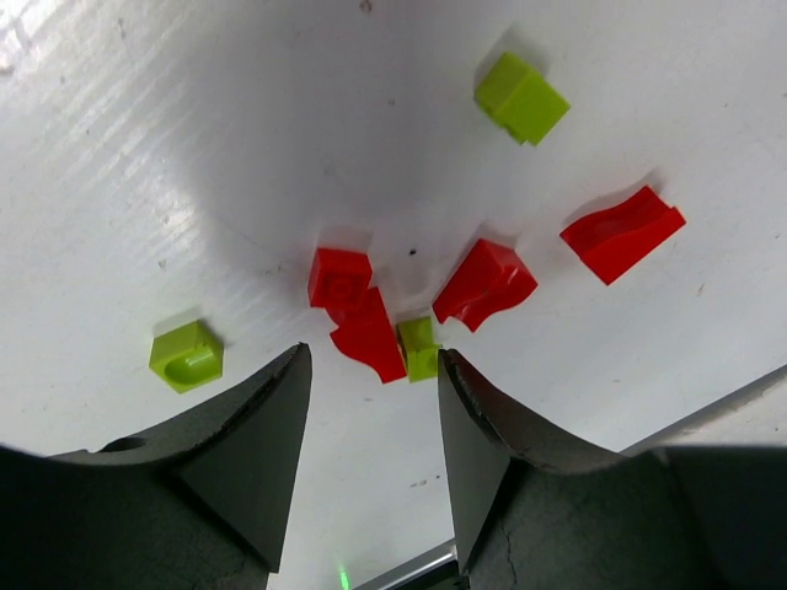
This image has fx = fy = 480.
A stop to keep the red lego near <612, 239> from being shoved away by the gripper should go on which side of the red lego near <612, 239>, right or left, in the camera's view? right
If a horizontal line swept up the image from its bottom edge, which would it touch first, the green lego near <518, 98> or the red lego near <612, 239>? the red lego
